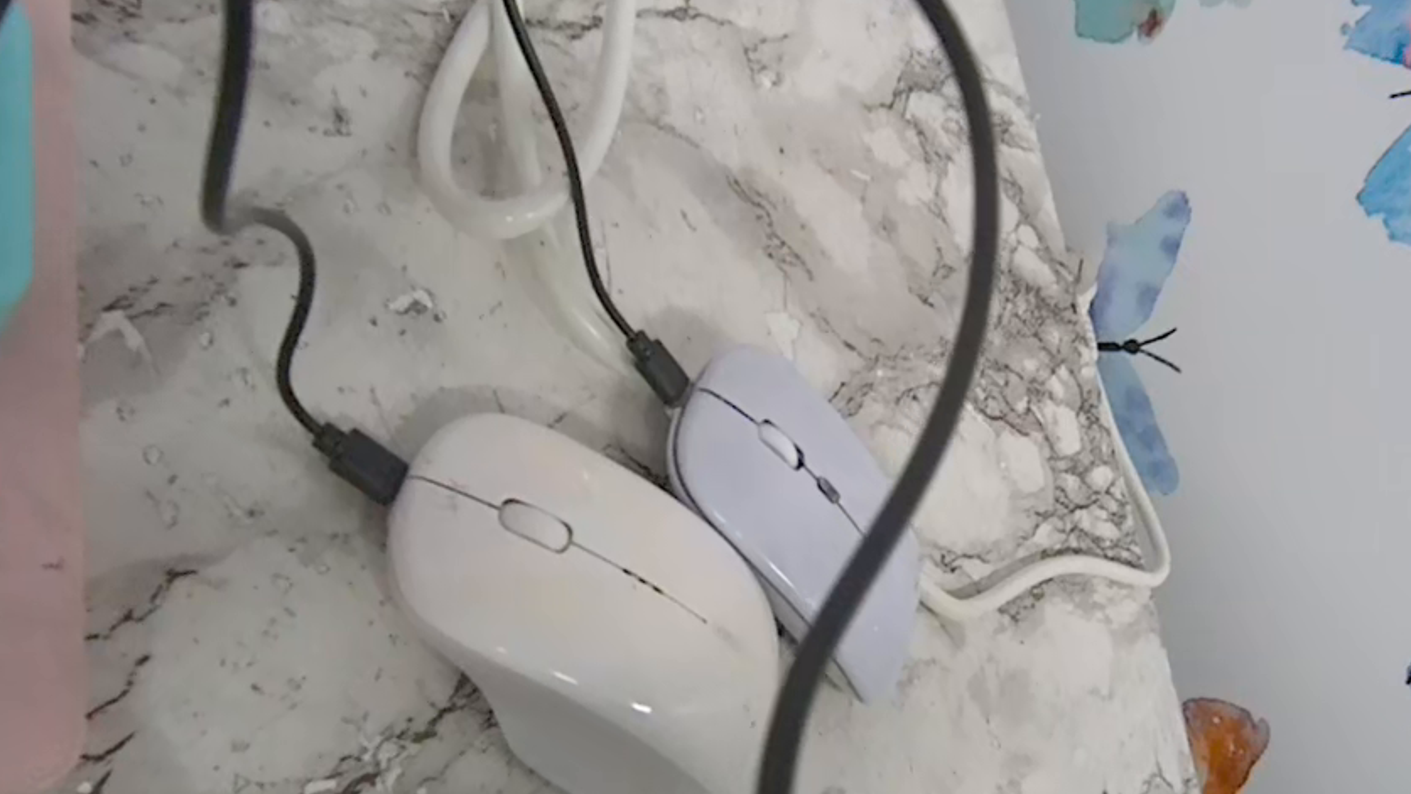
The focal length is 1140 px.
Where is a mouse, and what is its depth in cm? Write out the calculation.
Position in the image: (574, 590)
Edge pixels: (502, 732), (665, 494)
Span in the image = sqrt((665 - 502)**2 + (732 - 494)**2) = 288 px
Physical span ~ 6.2 cm
Distance = focal length * physical span / span in the image = 1140 * 6.2 / 288 = 24.5 cm
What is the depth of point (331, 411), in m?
0.239
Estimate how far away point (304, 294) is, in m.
0.236
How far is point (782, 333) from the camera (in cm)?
36.2
